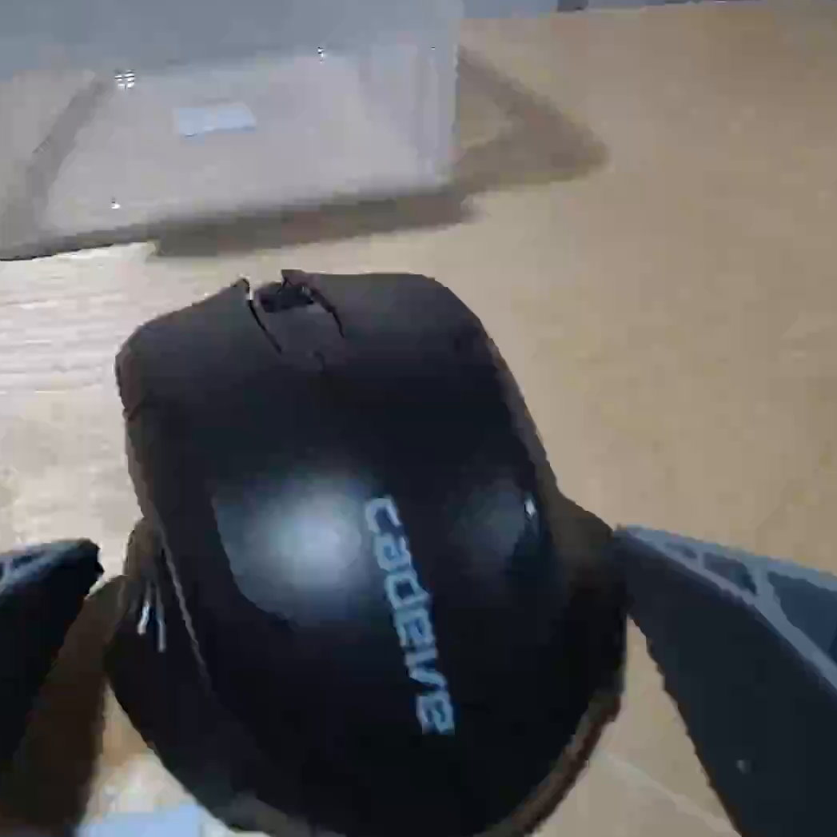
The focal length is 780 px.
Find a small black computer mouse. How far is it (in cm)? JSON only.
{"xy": [365, 649], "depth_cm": 7.4}
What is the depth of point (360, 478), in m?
0.084
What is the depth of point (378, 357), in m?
0.108
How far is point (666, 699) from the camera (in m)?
0.090
